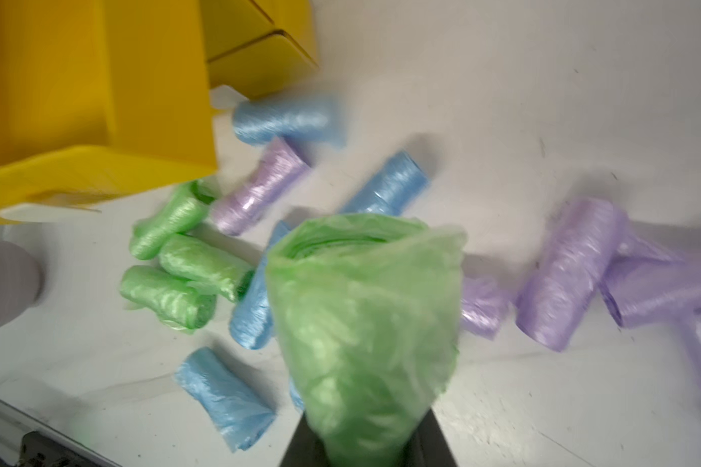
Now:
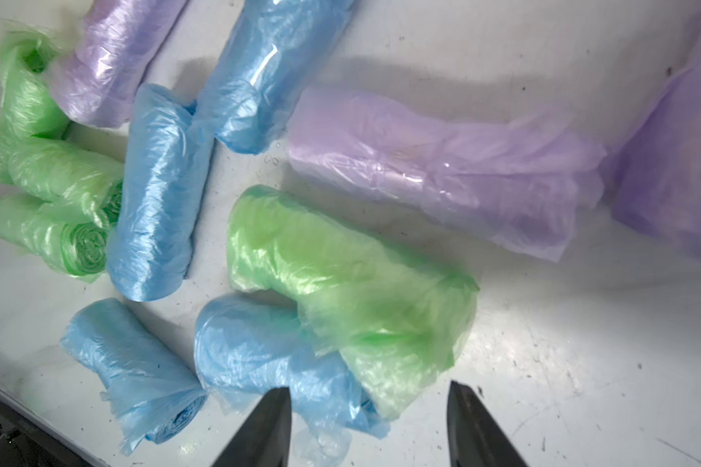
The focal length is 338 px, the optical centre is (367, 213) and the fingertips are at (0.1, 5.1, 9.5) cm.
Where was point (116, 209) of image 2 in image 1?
[243, 289]
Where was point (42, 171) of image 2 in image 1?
[189, 259]
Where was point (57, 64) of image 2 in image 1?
[222, 201]
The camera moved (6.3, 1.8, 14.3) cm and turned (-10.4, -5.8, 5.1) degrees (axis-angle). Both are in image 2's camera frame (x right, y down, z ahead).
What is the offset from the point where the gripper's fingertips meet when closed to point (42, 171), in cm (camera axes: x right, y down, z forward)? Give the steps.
Match in image 1: (189, 259)
Lens distortion: small
Corrected for the turn = (189, 259) rotated by (10.4, 5.8, -5.1) degrees = (234, 210)
Parallax in x = 234 - 42 = 192 px
Pixels from centre = 234 - 367 = -133 px
Depth = (focal length · move right - pixels from centre · move ahead) / parallax = (338 · 6.3 - (-133) · 14.3) / 192 = (2129.4 - (-1901.9)) / 192 = 4031.3 / 192 = 21.0 cm
Right of the camera ≈ -20.2 cm
Down from the camera ≈ -2.4 cm
From the fingertips = (right, down, depth) - fingertips = (-20.2, -2.4, 21.0) - (0.1, 5.1, 9.5) = (-20.3, -7.5, 11.5) cm
Between the fingers? no
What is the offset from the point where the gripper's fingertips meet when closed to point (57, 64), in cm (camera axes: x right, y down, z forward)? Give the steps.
Match in image 1: (222, 201)
Lens distortion: small
Corrected for the turn = (222, 201) rotated by (10.4, 5.8, -5.1) degrees = (255, 152)
Parallax in x = 255 - 57 = 198 px
Pixels from centre = 255 - 367 = -112 px
Depth = (focal length · move right - pixels from centre · move ahead) / parallax = (338 · 6.3 - (-112) · 14.3) / 198 = (2129.4 - (-1601.6)) / 198 = 3731 / 198 = 18.8 cm
Right of the camera ≈ -17.3 cm
Down from the camera ≈ -7.7 cm
From the fingertips = (right, down, depth) - fingertips = (-17.3, -7.7, 18.8) - (0.1, 5.1, 9.5) = (-17.4, -12.8, 9.3) cm
Between the fingers? no
